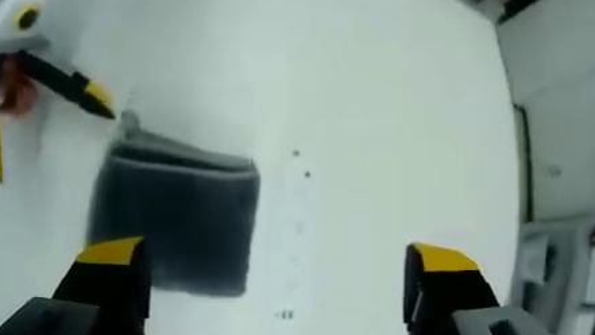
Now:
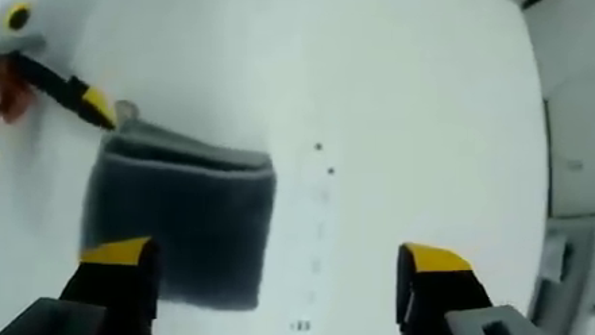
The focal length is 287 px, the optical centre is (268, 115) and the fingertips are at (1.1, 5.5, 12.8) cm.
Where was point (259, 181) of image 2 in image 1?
[244, 181]
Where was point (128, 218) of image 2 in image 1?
[129, 208]
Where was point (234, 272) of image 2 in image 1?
[223, 261]
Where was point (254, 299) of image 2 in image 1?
[242, 286]
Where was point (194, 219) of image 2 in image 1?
[187, 210]
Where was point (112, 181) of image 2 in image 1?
[117, 180]
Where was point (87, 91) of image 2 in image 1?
[88, 84]
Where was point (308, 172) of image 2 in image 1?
[289, 174]
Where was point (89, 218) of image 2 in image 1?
[96, 210]
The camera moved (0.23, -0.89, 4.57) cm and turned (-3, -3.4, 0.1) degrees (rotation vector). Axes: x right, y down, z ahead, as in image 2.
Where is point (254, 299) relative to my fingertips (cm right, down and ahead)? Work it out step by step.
Match in image 1: (242, 286)
Lens distortion: too large to triangulate
Estimated depth ~ 24.3 cm
Right of the camera ~ -1.4 cm
Down from the camera ~ 18.2 cm
From the fingertips = (right, down, depth) - fingertips = (-1.4, 18.2, 24.3) - (1.1, 5.5, 12.8) = (-2.5, 12.7, 11.5) cm
Between the fingers? no
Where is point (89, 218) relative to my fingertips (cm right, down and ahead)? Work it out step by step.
Match in image 1: (96, 210)
Lens distortion: too large to triangulate
Estimated depth ~ 23.9 cm
Right of the camera ~ -18.4 cm
Down from the camera ~ 10.5 cm
From the fingertips = (right, down, depth) - fingertips = (-18.4, 10.5, 23.9) - (1.1, 5.5, 12.8) = (-19.5, 5.0, 11.1) cm
Between the fingers? no
